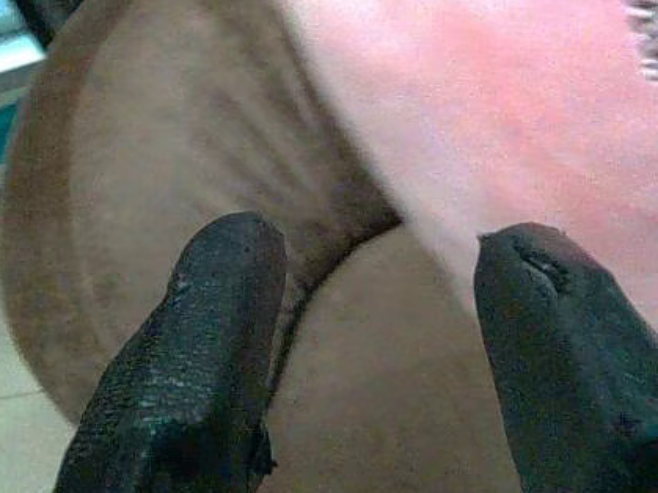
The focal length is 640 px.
Question: Estimate the camera's range to the pillow at pixel (553, 25). Answer in a sentence.
Answer: The pillow at pixel (553, 25) is at a depth of 25.9 cm.

Question: Has the surface at (617, 151) got more than 20 cm of space between it and the camera?
Answer: Yep

Question: What depth would a depth sensor at the camera report for the surface at (32, 137)? Answer in a sentence.
Answer: The surface at (32, 137) lies at roughly 53.4 cm from the camera.

Question: The surface at (106, 317) vs the surface at (208, 14), which is nearer the lens? Answer in a sentence.
Answer: Checking the surface at (106, 317) against the surface at (208, 14), the one with less depth is the surface at (106, 317).

Question: I'd like to know the distance between the pillow at pixel (553, 25) and the surface at (208, 14). Answer in a sentence.
Answer: The real-world distance between the pillow at pixel (553, 25) and the surface at (208, 14) is approximately 41.5 cm.

Question: From where this photo was taken, how far away is the surface at (349, 255)? Answer in a sentence.
Answer: The range from the camera to the surface at (349, 255) is 74.6 cm.

Question: Can you measure the surface at (32, 137) to the surface at (129, 226)? Answer in a sentence.
Answer: The vector from the surface at (32, 137) to the surface at (129, 226) has a length of 11.8 cm.

